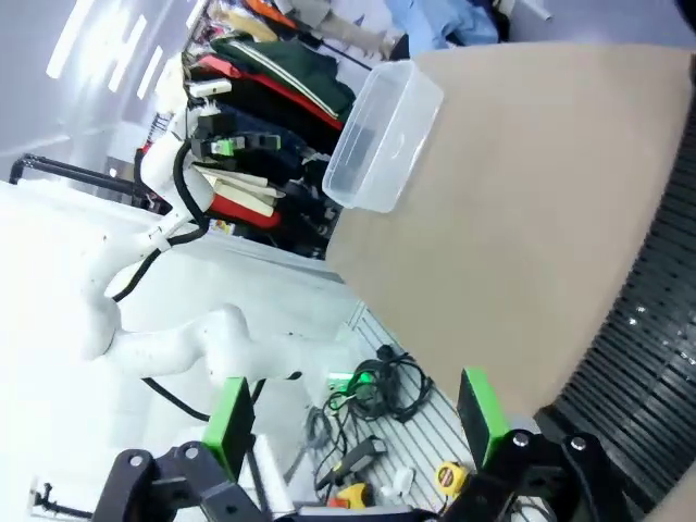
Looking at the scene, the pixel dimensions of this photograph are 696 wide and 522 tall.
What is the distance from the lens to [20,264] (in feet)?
4.778

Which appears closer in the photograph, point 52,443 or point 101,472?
point 52,443

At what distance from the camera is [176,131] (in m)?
0.661

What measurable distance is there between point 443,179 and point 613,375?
0.472 m

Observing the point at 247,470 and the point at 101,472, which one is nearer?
the point at 247,470

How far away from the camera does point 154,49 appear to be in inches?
189.69

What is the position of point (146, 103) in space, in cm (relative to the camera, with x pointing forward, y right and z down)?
(524.5, -320.6, -262.6)

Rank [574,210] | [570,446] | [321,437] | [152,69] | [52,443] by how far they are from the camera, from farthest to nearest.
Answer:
1. [152,69]
2. [52,443]
3. [321,437]
4. [574,210]
5. [570,446]

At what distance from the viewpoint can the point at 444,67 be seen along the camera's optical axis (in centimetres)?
78.5

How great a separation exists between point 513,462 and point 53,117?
3917mm

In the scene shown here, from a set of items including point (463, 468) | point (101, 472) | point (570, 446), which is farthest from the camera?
point (101, 472)

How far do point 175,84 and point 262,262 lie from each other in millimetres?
1011

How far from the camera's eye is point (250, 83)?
5.422 feet

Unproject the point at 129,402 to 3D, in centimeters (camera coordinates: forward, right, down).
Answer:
(194.4, -127.3, 77.1)

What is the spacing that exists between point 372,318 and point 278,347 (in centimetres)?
25.8

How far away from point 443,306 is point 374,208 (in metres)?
0.266

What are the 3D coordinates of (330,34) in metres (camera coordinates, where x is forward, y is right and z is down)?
(2.813, -0.157, -1.929)

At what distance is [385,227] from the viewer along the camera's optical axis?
32.70 inches

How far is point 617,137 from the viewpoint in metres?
0.399

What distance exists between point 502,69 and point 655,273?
0.480 meters

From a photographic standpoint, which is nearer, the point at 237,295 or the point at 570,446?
the point at 570,446

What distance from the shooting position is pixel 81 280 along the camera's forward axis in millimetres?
716

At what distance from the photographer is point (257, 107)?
172.2cm
